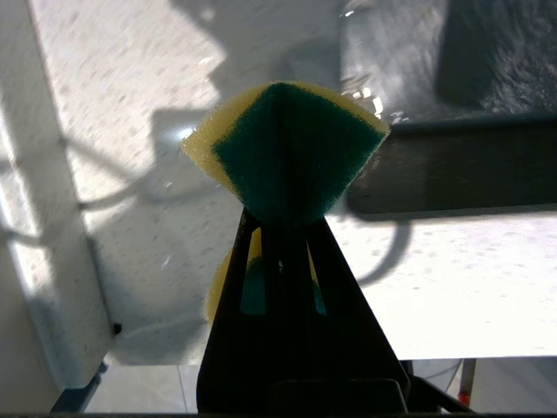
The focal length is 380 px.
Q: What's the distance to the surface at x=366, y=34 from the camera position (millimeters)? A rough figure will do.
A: 210 millimetres
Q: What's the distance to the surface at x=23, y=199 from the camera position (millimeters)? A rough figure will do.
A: 181 millimetres
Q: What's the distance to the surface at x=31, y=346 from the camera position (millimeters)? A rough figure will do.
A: 201 millimetres
